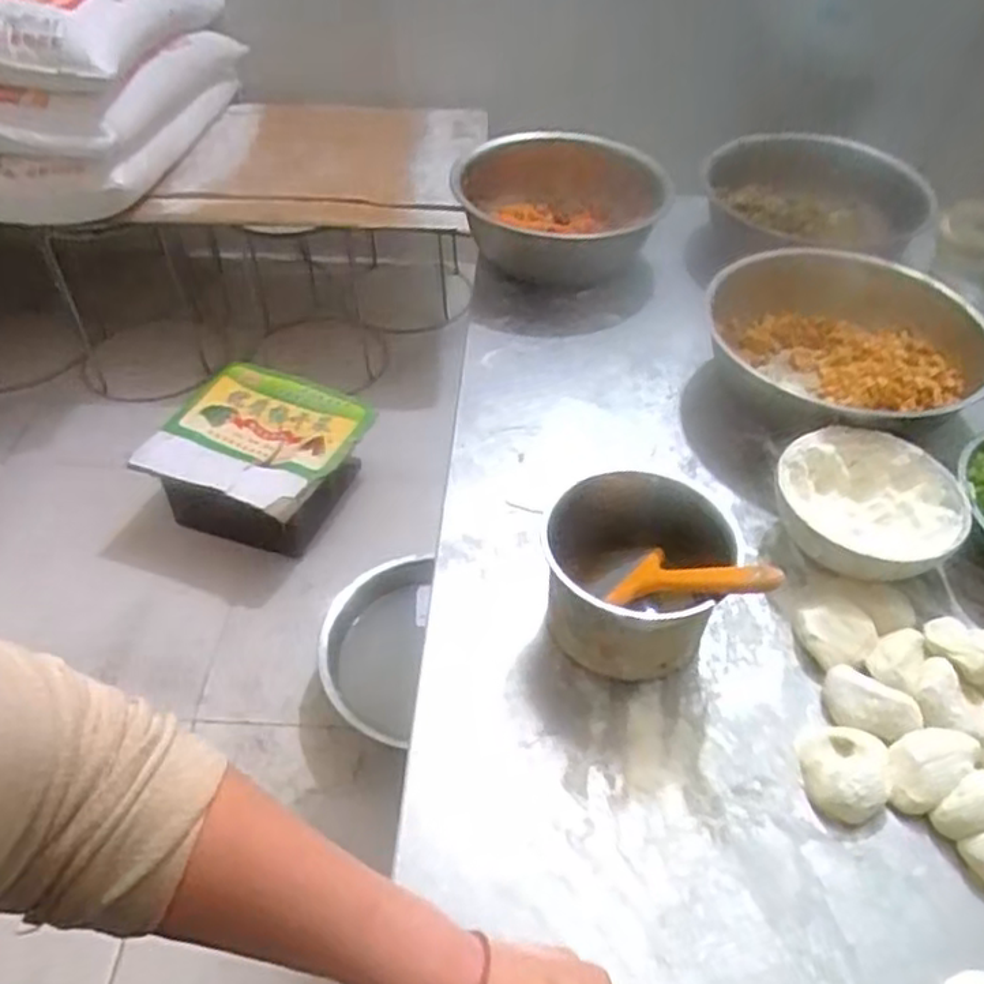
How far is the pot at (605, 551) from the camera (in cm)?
59.9
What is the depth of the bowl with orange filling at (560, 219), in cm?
100.2
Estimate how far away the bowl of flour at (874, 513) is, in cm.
67.9
